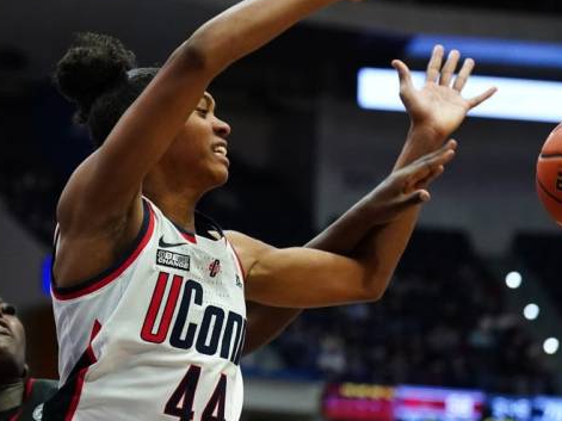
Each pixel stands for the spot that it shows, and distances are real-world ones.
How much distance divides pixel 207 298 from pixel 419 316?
39.9 metres

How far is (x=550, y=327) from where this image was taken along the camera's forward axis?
43.6 m

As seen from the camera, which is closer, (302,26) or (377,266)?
(377,266)

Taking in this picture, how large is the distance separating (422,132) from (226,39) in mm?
1447

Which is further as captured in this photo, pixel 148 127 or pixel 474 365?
pixel 474 365

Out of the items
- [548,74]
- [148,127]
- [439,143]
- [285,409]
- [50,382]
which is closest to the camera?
[148,127]

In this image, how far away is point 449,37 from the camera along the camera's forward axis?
4742 centimetres

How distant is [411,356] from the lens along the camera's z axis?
43219 mm

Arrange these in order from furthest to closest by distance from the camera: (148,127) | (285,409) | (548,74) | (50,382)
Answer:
1. (548,74)
2. (285,409)
3. (50,382)
4. (148,127)

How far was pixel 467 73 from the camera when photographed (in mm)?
7193

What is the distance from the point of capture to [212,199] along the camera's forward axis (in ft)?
157

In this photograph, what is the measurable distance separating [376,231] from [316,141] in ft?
146

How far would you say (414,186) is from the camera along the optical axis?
6741mm

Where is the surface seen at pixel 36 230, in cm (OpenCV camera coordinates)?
(-394, 33, 4341)

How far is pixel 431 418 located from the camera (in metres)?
40.7

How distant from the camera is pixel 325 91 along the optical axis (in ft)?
169

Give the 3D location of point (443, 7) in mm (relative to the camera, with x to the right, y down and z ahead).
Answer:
(2855, -3569, 47449)

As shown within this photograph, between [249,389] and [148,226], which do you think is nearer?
[148,226]

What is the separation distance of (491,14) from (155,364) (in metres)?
42.3

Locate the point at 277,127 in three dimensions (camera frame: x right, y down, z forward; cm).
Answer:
(-7, -165, 5329)

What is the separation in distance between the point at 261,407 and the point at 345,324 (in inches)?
184

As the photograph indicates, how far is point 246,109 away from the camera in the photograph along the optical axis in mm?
52636

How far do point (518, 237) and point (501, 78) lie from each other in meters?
3.60
